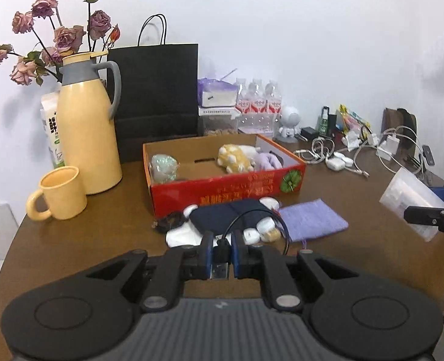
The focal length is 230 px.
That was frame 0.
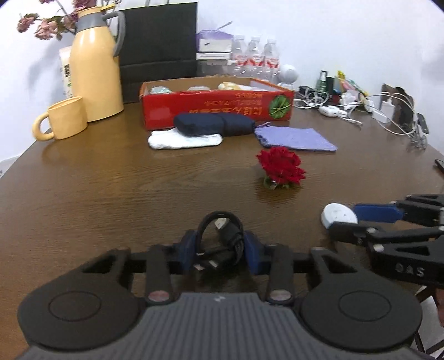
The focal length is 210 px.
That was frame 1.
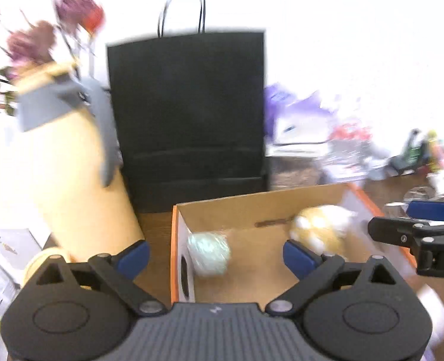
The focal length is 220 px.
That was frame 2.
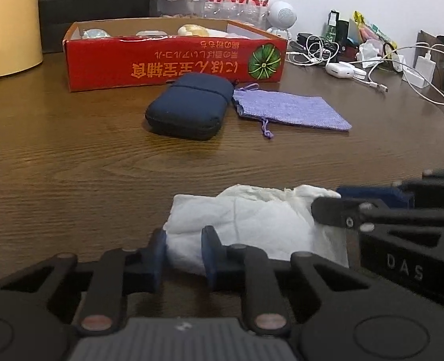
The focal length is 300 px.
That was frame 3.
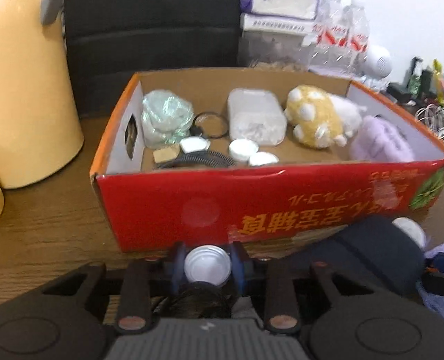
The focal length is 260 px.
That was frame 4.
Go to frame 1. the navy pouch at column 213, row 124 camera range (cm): 31
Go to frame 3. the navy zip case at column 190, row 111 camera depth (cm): 26
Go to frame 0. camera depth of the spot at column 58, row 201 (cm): 34
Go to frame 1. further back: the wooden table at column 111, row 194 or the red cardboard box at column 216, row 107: red cardboard box
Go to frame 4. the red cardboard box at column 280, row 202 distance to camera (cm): 16
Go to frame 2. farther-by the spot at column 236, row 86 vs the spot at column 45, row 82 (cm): 15
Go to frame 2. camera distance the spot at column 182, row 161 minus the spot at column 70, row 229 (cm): 15
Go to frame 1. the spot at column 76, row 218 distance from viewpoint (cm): 18
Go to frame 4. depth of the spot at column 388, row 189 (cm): 17
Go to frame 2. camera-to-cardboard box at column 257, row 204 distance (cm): 36
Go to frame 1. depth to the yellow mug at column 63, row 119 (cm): 33
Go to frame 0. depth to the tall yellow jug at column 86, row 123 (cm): 38
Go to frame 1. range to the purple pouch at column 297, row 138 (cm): 35
